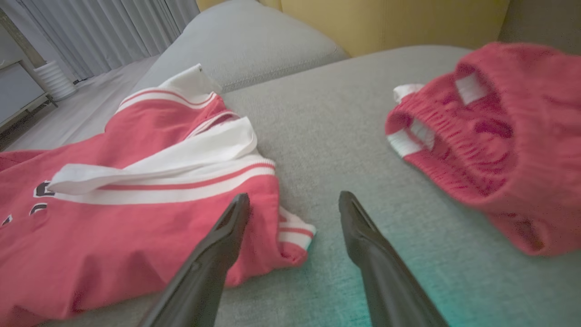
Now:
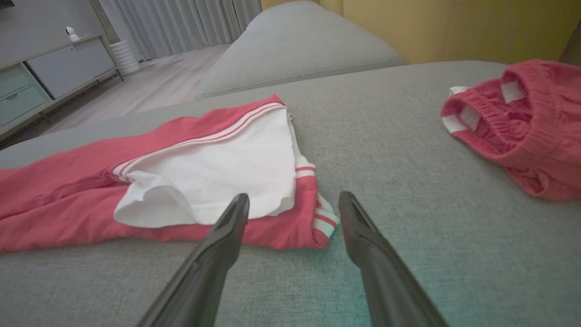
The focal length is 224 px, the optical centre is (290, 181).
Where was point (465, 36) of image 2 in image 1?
[404, 20]
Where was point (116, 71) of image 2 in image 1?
[47, 97]
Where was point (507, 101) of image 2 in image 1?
[466, 101]
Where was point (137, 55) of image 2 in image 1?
[70, 75]
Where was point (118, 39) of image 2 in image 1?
[43, 61]
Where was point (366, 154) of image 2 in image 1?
[292, 207]
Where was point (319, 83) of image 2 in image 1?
[244, 95]
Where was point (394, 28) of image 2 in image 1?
[331, 18]
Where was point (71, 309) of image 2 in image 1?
out of view
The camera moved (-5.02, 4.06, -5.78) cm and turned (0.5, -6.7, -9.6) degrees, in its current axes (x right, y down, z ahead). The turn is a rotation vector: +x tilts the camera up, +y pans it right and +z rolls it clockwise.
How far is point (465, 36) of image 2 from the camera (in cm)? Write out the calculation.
Match in image 1: (404, 20)
Lens distortion: too large to triangulate
Depth ~ 43.7 cm
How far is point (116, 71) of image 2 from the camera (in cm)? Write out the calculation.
Match in image 1: (47, 97)
Lens distortion: too large to triangulate
Depth ~ 251.4 cm
